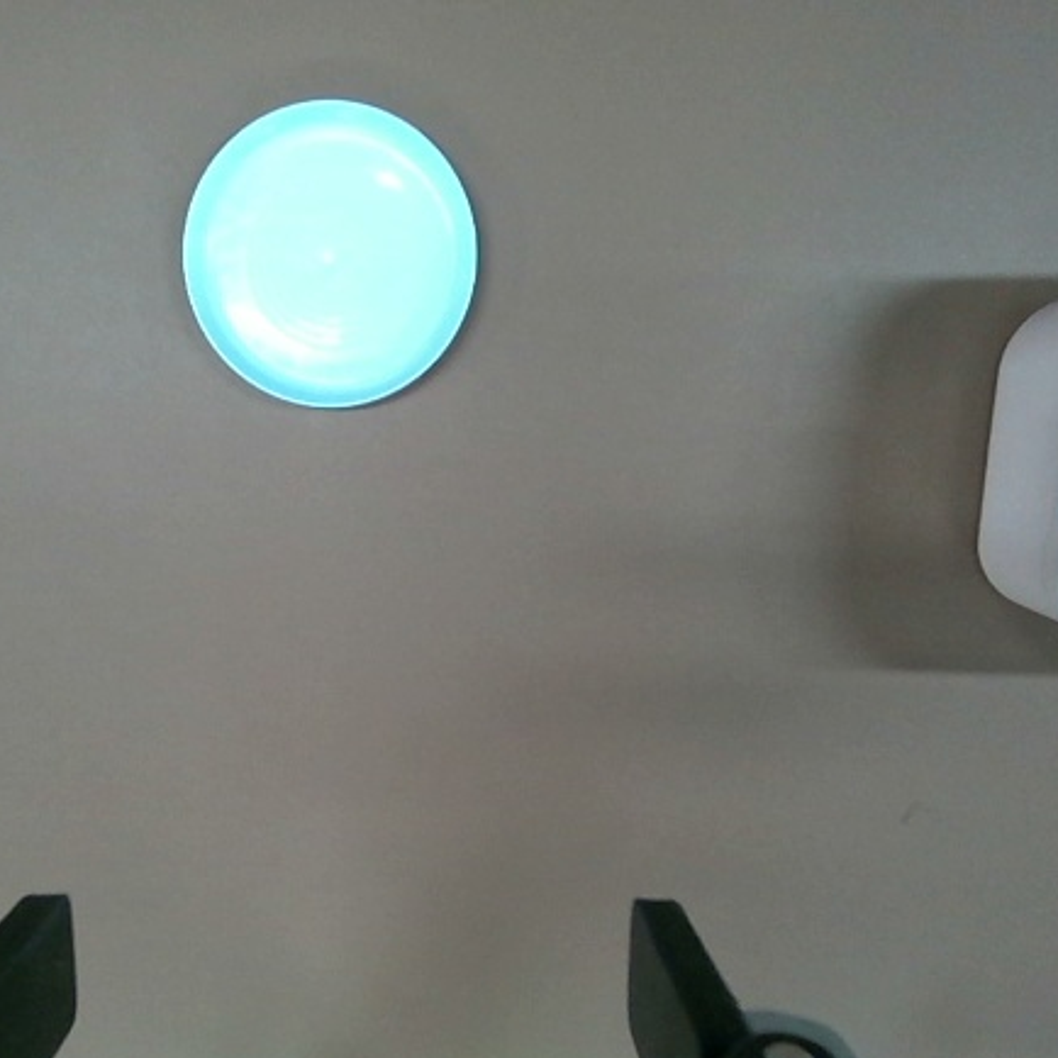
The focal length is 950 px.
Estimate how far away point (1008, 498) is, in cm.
57.5
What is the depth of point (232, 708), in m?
0.663
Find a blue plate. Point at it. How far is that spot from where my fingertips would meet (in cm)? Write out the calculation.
Where the fingertips would meet: at (350, 952), depth ≈ 16.4 cm
Blue plate: at (330, 220), depth ≈ 59.4 cm
Forward = object depth - fingertip depth = 59.4 - 16.4 = 43.0 cm
Right of the fingertips ≈ -4.0 cm
Down from the fingertips ≈ -29.9 cm
Distance = √(forward² + right² + down²) = √(43.0² + (-4.0)² + (-29.9)²) = 52.5 cm
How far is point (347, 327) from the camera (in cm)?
60.6
